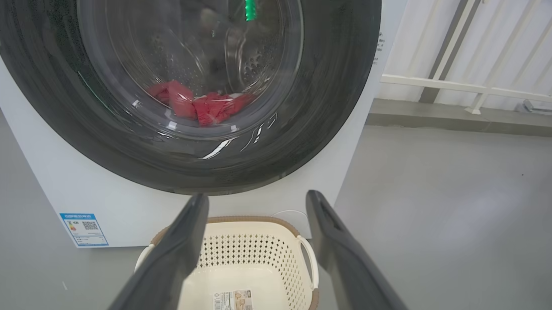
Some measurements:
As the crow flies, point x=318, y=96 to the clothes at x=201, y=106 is 8.0 inches.
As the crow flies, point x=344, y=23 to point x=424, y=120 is 49.6 inches.
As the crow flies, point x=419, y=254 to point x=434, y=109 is 41.3 inches.
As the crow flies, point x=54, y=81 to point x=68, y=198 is 9.1 inches.
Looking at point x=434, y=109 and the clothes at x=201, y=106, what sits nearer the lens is the clothes at x=201, y=106.
